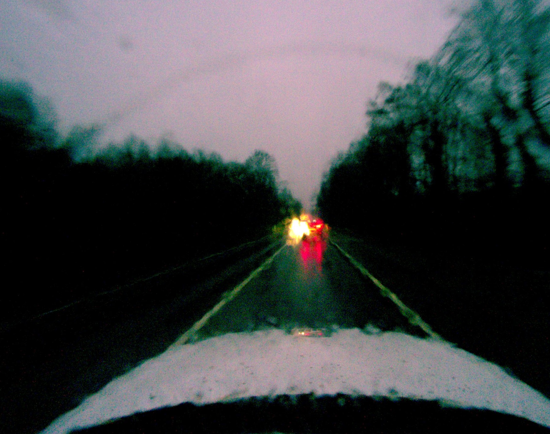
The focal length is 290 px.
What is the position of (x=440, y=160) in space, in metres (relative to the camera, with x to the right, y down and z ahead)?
(13.63, -4.53, 22.05)

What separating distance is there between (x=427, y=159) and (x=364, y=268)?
1800 cm

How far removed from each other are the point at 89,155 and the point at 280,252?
18154 mm

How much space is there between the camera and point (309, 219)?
23780 mm

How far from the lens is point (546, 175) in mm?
11367

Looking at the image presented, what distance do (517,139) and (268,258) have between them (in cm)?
1302

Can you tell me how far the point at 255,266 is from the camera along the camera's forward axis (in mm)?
8929

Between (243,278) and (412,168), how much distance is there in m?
25.1

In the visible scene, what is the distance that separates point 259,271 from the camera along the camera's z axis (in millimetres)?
9335

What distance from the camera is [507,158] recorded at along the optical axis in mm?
13715

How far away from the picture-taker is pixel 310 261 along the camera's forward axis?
23608 mm

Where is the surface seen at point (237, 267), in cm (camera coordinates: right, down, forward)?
(-122, 180, 1021)

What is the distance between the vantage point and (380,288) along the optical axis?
20.8 ft

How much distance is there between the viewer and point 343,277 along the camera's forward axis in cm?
747

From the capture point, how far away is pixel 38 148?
1696cm

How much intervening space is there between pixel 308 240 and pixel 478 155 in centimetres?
1361

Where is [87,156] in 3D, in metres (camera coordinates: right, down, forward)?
(-14.25, -4.51, 24.09)

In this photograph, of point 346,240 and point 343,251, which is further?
point 346,240

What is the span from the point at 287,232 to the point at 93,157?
1623 cm
